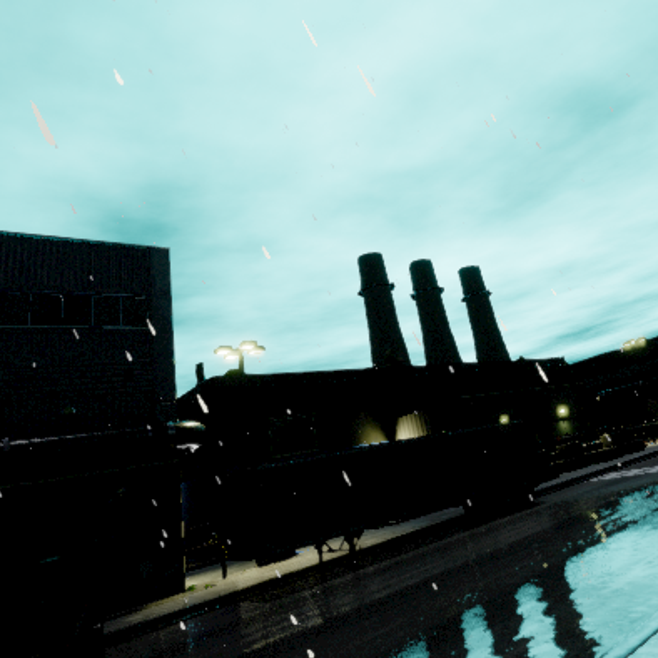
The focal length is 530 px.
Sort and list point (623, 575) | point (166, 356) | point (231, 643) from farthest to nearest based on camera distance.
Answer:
1. point (166, 356)
2. point (231, 643)
3. point (623, 575)

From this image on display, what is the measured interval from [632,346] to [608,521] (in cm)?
5422

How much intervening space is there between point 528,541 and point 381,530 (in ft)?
41.6

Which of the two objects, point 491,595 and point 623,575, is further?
point 491,595

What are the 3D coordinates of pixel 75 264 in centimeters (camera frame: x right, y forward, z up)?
(-1099, 2516, 314)

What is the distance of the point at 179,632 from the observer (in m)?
17.5

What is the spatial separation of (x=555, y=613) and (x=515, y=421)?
18.3 meters

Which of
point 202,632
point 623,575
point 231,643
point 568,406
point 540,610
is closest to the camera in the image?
point 540,610

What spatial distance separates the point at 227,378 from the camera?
37.8 meters

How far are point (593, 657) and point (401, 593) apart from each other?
7632mm

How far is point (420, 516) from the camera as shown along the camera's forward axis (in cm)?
3166

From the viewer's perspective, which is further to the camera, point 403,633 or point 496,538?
point 496,538

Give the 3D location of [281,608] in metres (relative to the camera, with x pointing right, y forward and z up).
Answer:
(-1.16, 17.11, -7.82)

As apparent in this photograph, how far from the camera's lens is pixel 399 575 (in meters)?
17.6

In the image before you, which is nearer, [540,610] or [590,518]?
[540,610]

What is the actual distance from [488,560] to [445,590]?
2946mm

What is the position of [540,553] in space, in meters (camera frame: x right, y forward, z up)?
(6.10, 15.61, -6.20)

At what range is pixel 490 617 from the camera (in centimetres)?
1108

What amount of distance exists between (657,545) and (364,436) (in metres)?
30.6

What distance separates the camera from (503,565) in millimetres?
15326

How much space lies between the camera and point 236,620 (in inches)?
673

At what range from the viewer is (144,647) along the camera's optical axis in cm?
1661

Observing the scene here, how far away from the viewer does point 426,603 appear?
13372mm
